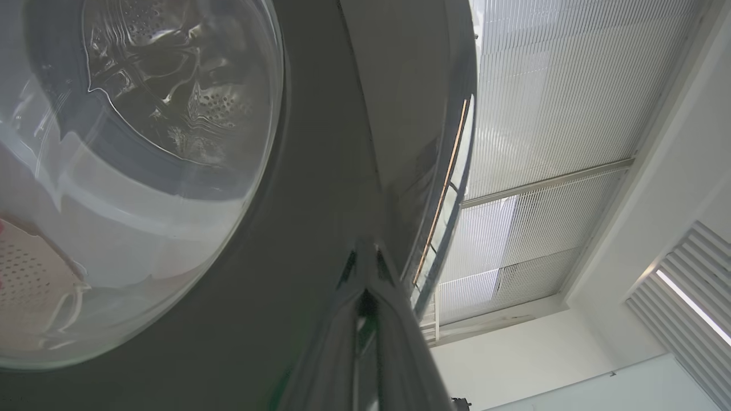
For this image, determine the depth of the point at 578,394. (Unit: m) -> ~1.13 m
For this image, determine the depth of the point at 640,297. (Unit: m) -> ~1.96 m
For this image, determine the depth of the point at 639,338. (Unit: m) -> ~1.98 m
